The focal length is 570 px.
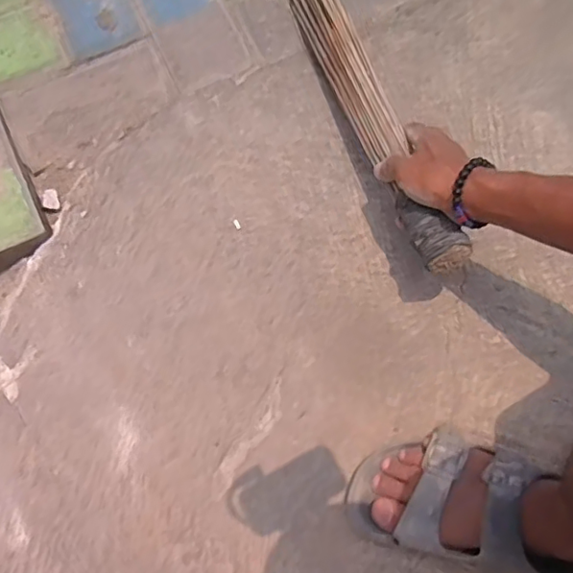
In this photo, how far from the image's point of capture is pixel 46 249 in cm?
64.6

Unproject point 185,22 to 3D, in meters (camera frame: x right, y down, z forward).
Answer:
(-0.128, -0.335, 0.737)

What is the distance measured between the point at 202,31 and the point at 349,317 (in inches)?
16.32

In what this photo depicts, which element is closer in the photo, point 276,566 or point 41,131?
point 276,566

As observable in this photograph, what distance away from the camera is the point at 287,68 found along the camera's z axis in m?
0.715

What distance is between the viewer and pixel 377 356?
1.969ft

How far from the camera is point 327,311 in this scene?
0.620 meters

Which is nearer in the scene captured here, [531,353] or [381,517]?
[381,517]

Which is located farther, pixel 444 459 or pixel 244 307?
pixel 244 307

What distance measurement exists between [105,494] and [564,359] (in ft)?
1.609

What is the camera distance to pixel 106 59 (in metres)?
0.720

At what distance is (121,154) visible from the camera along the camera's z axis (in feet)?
2.251

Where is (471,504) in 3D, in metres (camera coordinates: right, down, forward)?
(0.166, 0.196, 0.510)

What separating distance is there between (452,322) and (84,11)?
591mm

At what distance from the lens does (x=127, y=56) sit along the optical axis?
722 millimetres

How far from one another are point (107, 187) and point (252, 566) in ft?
1.448

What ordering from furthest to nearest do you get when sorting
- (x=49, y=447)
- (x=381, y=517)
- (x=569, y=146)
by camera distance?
(x=569, y=146) > (x=49, y=447) > (x=381, y=517)

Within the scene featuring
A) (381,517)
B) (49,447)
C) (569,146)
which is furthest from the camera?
(569,146)

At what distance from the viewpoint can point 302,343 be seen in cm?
61.2

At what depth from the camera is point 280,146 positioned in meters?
0.680

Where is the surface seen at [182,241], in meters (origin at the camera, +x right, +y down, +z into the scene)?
(-0.118, -0.051, 0.652)

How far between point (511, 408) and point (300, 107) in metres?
0.415

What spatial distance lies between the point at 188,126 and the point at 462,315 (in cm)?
38.6
